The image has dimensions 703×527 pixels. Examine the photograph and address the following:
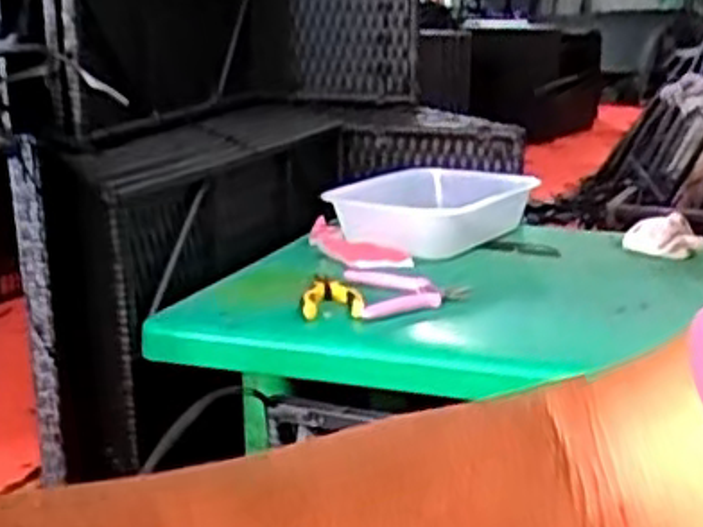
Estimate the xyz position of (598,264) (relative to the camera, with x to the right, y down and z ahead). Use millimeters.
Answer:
(313, 1, 1254)

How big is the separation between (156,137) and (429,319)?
0.47 metres

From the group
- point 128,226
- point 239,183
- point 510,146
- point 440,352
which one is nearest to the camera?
point 440,352

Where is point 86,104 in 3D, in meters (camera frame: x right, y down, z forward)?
(-0.304, -0.183, 1.176)

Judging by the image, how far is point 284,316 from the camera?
1.02 meters

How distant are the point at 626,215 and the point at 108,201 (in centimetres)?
77.1

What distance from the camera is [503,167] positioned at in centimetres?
150.8

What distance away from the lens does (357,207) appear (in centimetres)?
125.8

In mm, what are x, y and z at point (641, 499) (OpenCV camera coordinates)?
(71, 58, 241)

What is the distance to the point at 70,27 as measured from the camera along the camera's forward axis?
113.9 centimetres

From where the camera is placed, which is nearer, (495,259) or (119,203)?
(119,203)

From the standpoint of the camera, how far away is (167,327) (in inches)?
39.77

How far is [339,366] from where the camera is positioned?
0.95 meters

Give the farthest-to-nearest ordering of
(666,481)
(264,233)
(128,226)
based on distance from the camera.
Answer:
(264,233) → (128,226) → (666,481)

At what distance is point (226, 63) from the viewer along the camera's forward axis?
149.7 cm

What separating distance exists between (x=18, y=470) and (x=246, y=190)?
31.02 inches

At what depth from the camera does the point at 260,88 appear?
5.168 feet

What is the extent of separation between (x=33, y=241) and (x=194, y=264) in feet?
1.20

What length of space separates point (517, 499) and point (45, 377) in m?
1.37

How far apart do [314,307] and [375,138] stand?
527mm

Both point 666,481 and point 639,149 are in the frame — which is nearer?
point 666,481

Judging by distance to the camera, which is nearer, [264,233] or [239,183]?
[239,183]

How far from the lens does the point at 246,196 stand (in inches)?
48.14
